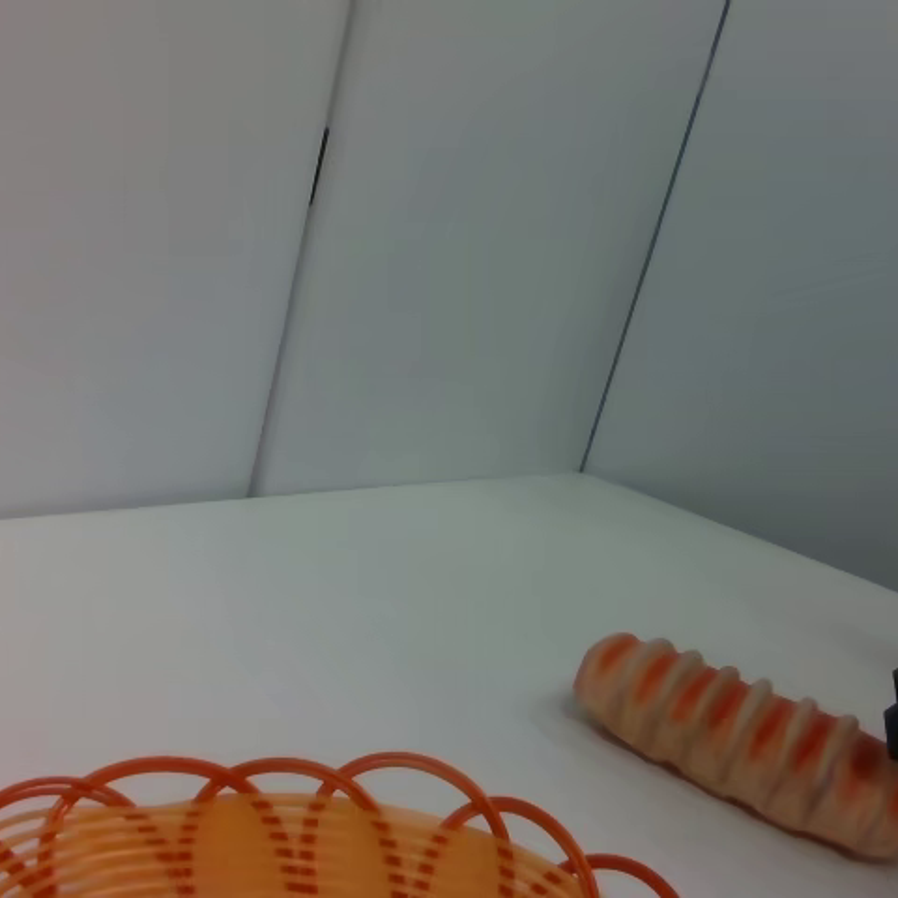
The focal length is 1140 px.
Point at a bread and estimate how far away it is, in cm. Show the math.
Position in the image: (753, 741)
Edge pixels: (732, 802), (778, 694)
Apparent size = sqrt((778 - 732)**2 + (802 - 694)**2) = 117 px
Physical size ~ 4.6 cm
Depth = focal length * physical size / apparent size = 1140 * 4.6 / 117 = 44.8 cm
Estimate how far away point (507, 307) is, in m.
0.810
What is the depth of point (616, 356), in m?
0.954
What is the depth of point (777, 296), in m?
0.890
